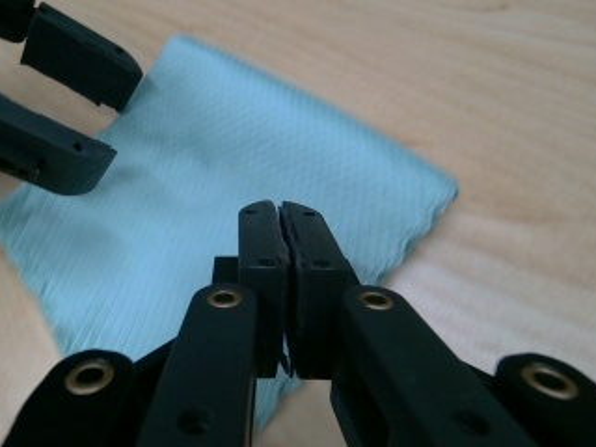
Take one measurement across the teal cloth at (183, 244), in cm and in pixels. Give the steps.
Actual span ≈ 13.1 cm
Endpoints: (66, 352), (332, 108)
Apparent span = √((332 - 66)² + (352 - 108)²) = 361 px
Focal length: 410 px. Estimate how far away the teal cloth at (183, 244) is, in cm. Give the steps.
Distance from the camera = focal length · actual span / apparent span = 410 · 13.1 / 361 = 14.9 cm
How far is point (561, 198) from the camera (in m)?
0.13
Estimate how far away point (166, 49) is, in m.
0.17
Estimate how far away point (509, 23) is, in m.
0.18
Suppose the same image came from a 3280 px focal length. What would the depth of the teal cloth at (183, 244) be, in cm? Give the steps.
Distance from the camera = focal length · actual span / apparent span = 3280 · 13.1 / 361 = 119.0 cm
